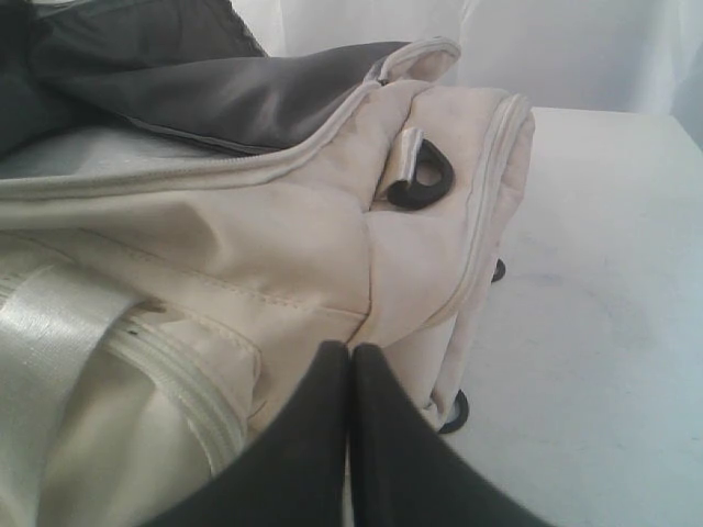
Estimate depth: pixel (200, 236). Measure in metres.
About 0.177 m
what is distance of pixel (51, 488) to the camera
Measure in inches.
About 6.7 in
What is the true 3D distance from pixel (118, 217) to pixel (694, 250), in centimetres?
About 43.0 cm
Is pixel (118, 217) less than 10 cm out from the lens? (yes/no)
No
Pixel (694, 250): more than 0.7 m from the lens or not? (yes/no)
No
